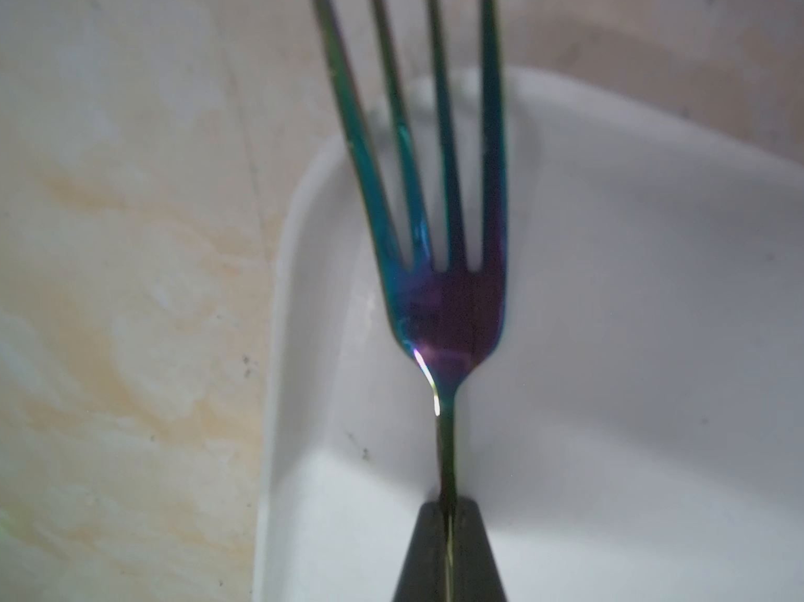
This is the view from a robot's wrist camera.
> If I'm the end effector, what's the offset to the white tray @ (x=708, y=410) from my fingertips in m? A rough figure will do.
Right: 0.05 metres / up: 0.04 metres / back: 0.01 metres
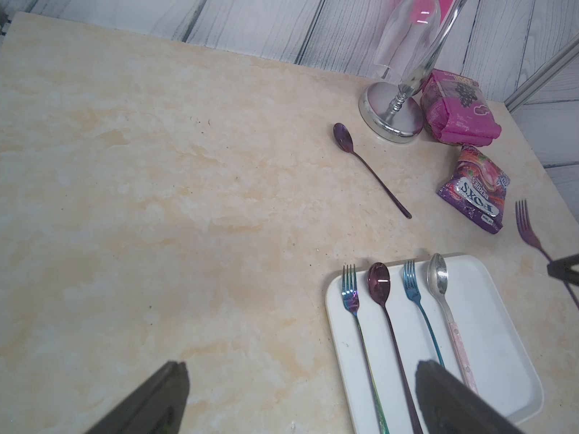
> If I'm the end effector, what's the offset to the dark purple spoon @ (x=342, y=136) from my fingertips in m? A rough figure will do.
Right: 0.09 metres / up: 0.02 metres / forward: 0.38 metres
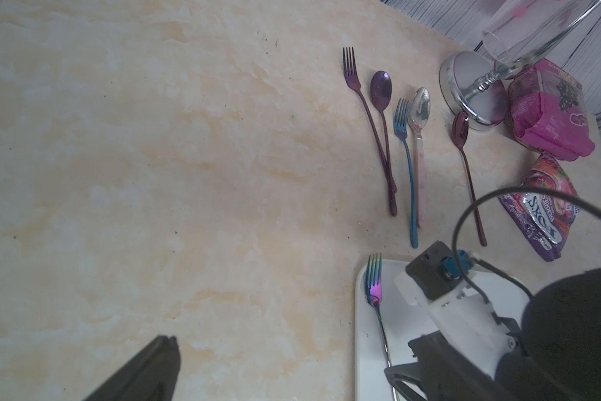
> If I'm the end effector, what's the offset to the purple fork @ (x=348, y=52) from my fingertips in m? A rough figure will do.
Right: 0.09 metres / up: 0.09 metres / forward: 0.36 metres
